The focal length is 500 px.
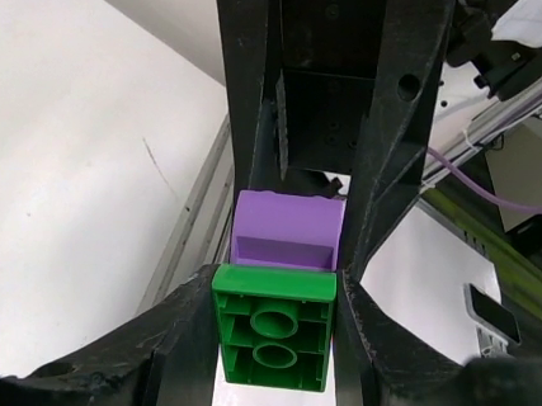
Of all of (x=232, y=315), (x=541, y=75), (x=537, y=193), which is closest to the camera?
(x=232, y=315)

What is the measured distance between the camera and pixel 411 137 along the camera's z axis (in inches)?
7.67

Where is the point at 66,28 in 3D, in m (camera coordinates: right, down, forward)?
(-0.271, -0.232, 0.685)

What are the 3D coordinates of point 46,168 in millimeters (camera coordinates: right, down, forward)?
(-238, -37, 542)

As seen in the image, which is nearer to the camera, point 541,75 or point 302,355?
point 302,355

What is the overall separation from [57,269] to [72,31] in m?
0.36

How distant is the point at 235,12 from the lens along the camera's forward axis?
0.17 metres

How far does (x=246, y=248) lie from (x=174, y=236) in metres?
0.46

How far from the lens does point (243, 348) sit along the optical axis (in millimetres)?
150

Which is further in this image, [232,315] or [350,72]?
[350,72]

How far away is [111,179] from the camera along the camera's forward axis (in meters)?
0.58

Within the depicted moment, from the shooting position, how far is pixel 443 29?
15.8 cm

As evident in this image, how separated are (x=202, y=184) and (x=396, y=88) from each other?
52.4cm

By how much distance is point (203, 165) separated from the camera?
2.278ft

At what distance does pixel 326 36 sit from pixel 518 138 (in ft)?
13.85

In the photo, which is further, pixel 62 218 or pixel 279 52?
pixel 62 218

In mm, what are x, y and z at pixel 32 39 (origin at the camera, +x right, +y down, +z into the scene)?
(-294, -201, 636)

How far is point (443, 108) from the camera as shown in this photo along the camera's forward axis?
1.715 feet

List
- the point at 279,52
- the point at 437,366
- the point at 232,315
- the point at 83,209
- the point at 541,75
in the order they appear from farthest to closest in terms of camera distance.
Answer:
the point at 83,209
the point at 541,75
the point at 279,52
the point at 232,315
the point at 437,366

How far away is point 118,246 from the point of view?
0.54 meters

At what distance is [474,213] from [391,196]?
11.073 ft

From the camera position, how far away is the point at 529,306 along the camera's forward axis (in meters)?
3.04

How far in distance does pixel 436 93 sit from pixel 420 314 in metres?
0.68
